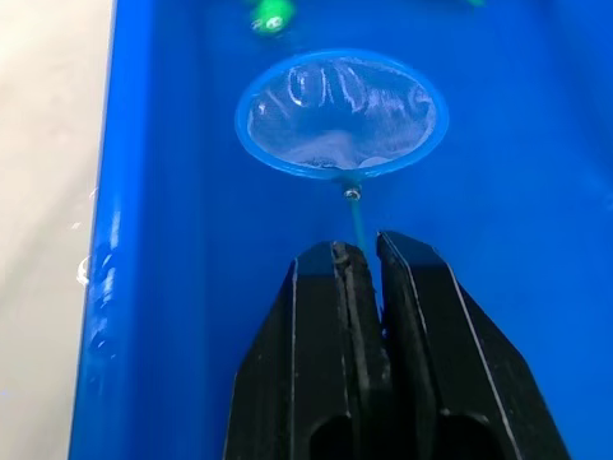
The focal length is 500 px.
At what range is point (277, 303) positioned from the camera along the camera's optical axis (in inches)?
2.83

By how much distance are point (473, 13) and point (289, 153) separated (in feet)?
0.448

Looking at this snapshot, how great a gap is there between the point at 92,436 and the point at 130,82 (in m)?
0.090

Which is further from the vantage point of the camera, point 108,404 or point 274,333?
point 108,404

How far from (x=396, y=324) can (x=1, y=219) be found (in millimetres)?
216

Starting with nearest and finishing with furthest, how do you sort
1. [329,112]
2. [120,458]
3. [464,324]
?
1. [464,324]
2. [120,458]
3. [329,112]

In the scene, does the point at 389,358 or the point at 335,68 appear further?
the point at 335,68

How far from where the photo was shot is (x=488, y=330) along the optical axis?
65 millimetres

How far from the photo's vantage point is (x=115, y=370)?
3.85 inches

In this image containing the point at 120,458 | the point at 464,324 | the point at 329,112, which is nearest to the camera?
the point at 464,324

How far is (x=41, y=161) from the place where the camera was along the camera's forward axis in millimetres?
239

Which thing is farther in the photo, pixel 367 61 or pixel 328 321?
pixel 367 61

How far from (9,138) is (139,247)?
0.581 feet

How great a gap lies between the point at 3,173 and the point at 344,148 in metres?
0.166

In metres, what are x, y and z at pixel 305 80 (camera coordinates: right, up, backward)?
(0.000, 0.055, -0.184)

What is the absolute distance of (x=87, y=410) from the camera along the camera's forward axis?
0.308 feet

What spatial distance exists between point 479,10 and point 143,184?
0.198 m

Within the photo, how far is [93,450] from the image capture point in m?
0.091

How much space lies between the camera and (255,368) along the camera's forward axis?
2.48 inches

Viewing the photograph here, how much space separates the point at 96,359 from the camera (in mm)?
98

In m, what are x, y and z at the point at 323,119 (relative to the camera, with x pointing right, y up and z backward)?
(0.006, 0.041, -0.182)

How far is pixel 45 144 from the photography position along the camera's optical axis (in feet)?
0.797

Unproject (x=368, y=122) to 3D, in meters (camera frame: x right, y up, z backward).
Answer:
(0.023, 0.039, -0.181)
